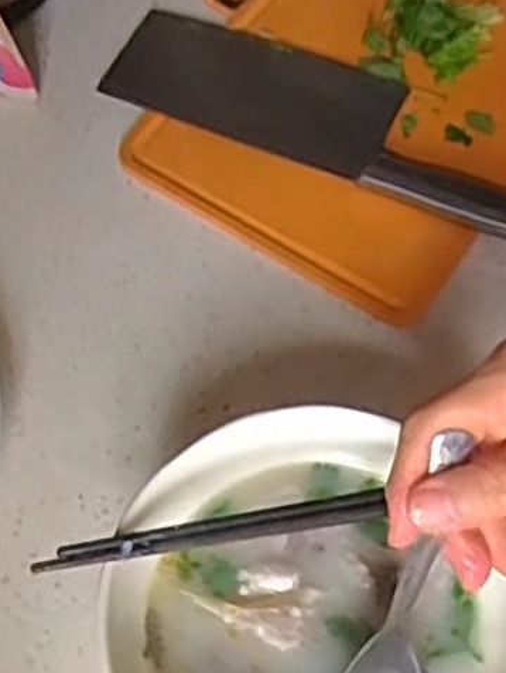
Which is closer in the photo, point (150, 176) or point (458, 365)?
point (458, 365)

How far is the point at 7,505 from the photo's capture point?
1.553 feet

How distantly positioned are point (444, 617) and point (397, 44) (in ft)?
1.148

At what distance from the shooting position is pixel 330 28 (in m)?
0.600

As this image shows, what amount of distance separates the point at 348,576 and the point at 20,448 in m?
0.184

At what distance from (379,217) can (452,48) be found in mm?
123

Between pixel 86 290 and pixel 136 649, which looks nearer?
pixel 136 649

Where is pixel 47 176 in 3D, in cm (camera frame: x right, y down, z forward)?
(-12.0, -9.3, 56.5)

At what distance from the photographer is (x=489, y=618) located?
401 millimetres

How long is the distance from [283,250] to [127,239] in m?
0.089

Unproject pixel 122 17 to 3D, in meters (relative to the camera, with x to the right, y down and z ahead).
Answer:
(-0.084, -0.203, 0.626)

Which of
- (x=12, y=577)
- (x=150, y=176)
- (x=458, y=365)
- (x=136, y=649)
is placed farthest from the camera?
(x=150, y=176)

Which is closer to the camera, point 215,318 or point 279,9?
point 215,318

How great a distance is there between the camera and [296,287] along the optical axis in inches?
20.76

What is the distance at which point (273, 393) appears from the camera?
50.0 centimetres

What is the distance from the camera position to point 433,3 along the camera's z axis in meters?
0.589

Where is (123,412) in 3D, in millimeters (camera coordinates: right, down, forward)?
(-68, 40, 496)

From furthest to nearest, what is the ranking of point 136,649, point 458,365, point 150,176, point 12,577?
point 150,176, point 458,365, point 12,577, point 136,649

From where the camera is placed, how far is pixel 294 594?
1.332 ft

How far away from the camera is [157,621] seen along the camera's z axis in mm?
402

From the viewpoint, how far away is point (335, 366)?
0.505 metres

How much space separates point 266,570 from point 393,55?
0.334m

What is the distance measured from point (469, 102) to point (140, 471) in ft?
0.962
